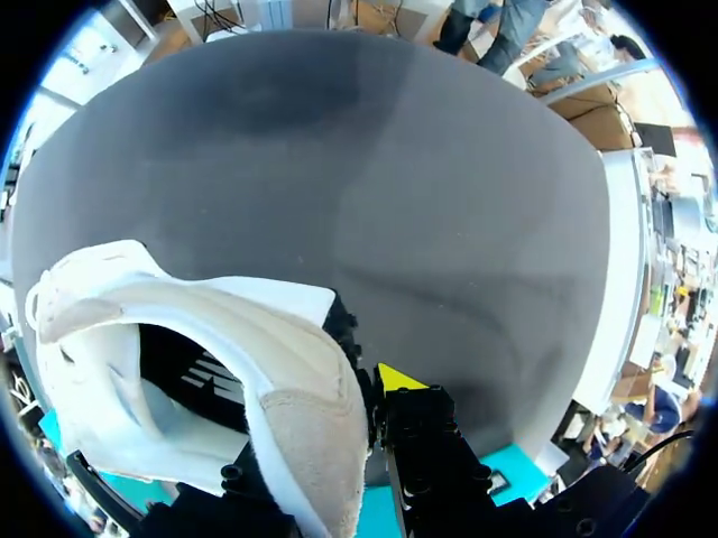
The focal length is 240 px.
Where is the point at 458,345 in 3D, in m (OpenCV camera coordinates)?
(0.115, 0.081, 0.245)

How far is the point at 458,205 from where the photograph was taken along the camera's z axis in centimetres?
22.1

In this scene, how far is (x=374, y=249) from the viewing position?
213mm

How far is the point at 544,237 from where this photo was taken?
250 millimetres

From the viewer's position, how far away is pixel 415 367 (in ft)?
0.784

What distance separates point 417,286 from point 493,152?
185 mm

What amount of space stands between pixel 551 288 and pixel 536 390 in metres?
0.197

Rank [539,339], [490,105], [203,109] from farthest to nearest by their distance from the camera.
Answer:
1. [539,339]
2. [490,105]
3. [203,109]

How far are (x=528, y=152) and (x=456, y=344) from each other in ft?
0.899

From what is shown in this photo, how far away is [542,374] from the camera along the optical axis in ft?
0.969

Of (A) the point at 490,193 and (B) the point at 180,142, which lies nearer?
(B) the point at 180,142

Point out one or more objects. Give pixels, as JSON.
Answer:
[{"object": "shoe", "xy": [226, 371]}]

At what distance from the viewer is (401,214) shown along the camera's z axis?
21.2 cm

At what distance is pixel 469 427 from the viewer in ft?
0.911

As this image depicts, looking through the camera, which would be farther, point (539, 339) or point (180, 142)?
point (539, 339)

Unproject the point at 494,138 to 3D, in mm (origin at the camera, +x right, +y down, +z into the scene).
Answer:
(166, -165, 217)

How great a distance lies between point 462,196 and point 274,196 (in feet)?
0.607

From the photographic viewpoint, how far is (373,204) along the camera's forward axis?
0.679 feet
